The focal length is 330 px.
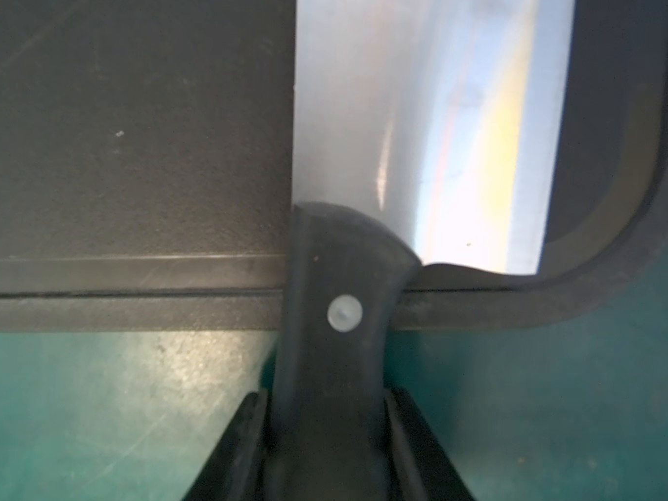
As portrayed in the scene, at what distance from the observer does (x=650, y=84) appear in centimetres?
8.6

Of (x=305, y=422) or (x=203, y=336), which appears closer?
(x=305, y=422)

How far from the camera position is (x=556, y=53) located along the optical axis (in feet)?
0.271

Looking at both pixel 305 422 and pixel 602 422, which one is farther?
pixel 602 422

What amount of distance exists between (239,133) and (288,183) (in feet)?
0.058

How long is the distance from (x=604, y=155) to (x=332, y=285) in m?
0.078

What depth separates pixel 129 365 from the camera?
0.094 m

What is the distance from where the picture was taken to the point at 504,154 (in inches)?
3.31

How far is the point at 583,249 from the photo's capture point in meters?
0.092

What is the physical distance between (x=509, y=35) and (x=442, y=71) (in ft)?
0.057

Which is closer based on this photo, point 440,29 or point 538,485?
point 440,29

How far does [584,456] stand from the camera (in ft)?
0.336

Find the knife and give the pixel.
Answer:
(431, 103)

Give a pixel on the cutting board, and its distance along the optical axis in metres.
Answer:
(49, 103), 0.081 metres

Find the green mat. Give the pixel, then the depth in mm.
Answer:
(23,433), 96 mm

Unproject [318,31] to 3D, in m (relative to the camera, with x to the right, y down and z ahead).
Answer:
(-0.004, -0.050, 0.079)

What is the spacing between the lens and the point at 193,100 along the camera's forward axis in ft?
0.271

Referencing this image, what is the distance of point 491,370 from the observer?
9.7cm

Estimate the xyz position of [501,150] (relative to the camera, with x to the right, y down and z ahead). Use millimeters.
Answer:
(41, -23, 84)

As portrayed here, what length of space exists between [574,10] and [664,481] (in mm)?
125
